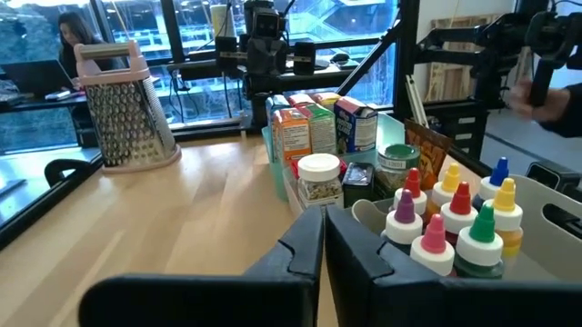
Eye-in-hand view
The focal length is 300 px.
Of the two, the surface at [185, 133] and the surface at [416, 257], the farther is the surface at [185, 133].
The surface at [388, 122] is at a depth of 22.4 inches.
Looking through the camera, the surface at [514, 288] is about 1.4 inches away.
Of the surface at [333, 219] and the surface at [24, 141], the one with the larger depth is the surface at [24, 141].
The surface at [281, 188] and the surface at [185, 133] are 16.5 inches apart.
